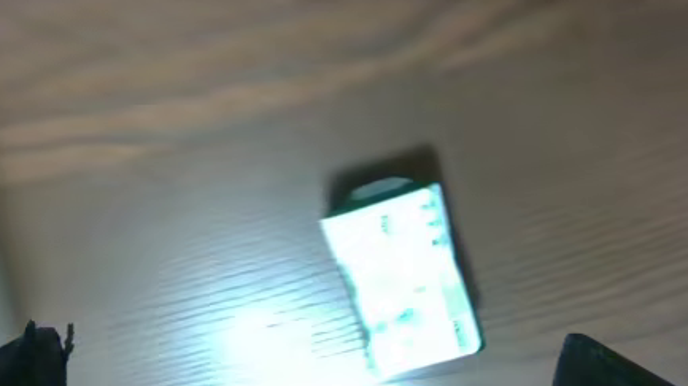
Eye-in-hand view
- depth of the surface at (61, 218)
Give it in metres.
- 0.27m.
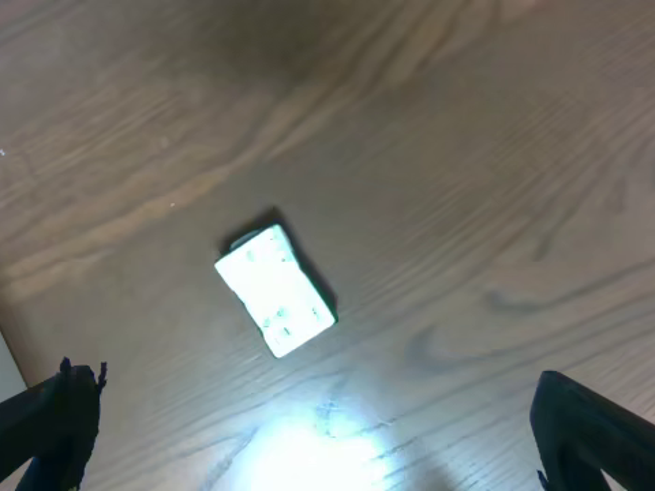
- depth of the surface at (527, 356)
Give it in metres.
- 0.36m.
